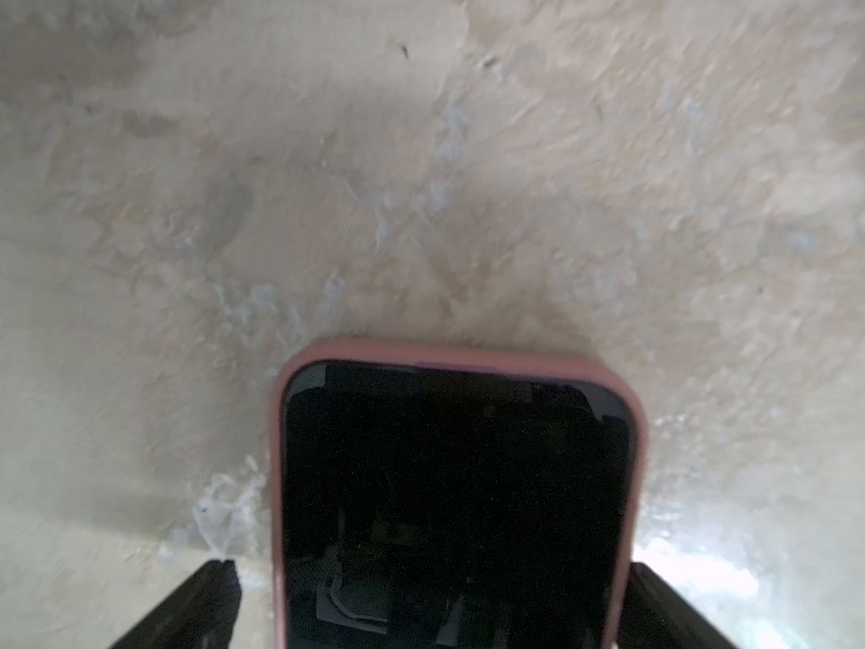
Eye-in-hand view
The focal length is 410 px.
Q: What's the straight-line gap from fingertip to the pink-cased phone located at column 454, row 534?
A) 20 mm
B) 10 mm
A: A) 20 mm
